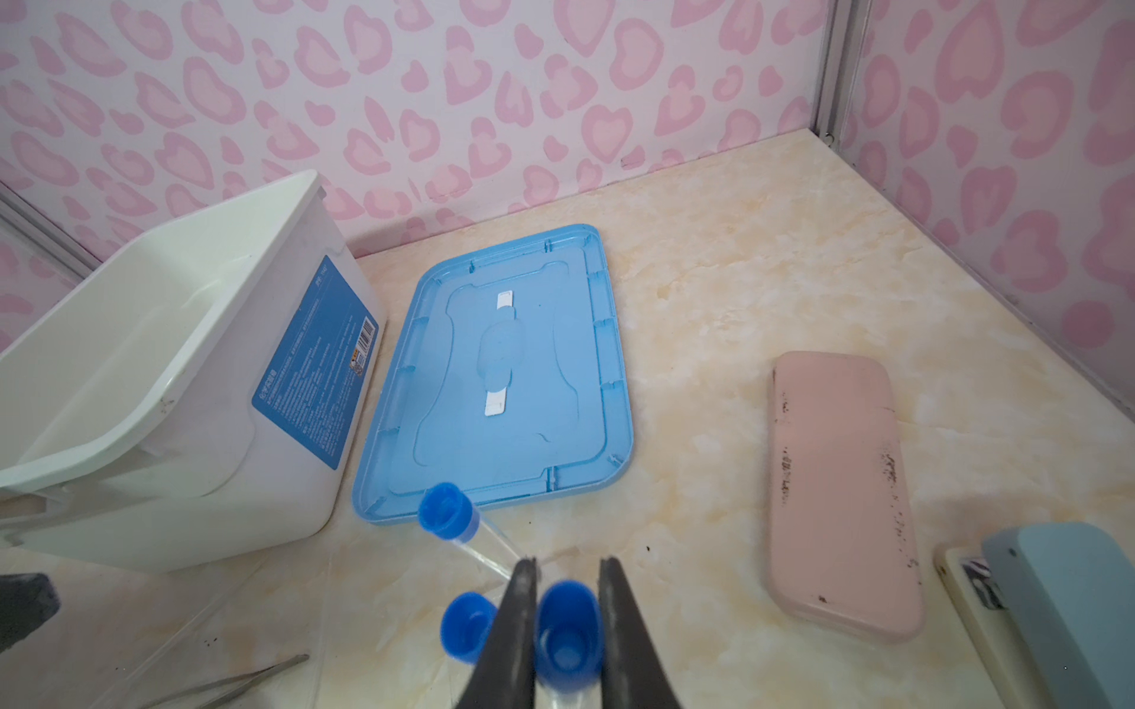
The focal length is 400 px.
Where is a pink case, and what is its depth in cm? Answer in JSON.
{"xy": [845, 579], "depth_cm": 20.2}
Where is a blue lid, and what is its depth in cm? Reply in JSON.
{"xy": [502, 415], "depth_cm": 36.0}
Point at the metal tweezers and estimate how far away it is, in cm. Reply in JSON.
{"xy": [250, 677], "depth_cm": 28.1}
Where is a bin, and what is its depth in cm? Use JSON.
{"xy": [183, 387], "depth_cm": 22.6}
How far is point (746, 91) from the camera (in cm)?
53.9
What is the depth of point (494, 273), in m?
0.51
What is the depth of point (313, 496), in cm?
32.6
